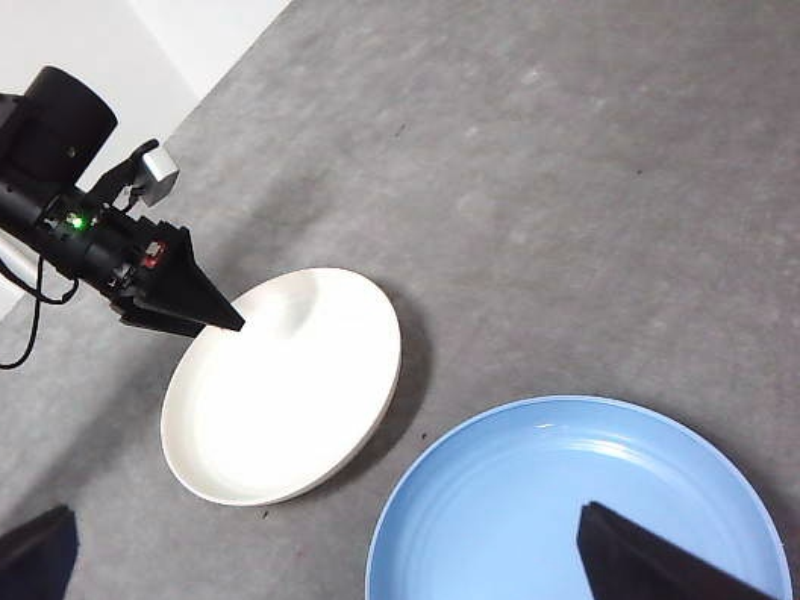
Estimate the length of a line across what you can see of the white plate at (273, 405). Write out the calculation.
Actual size ~ 19.5 cm
Edges: (185, 485), (380, 290)
Apparent size = sqrt((380 - 185)**2 + (485 - 290)**2) = 276 px
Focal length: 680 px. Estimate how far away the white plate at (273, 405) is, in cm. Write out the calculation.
Depth = focal length * actual size / apparent size = 680 * 19.5 / 276 = 48.0 cm
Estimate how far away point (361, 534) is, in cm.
42.2
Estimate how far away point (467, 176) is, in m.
0.554
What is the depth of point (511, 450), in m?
0.391
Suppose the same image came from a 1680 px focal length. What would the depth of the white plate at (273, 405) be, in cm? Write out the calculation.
Depth = focal length * actual size / apparent size = 1680 * 19.5 / 276 = 118.7 cm
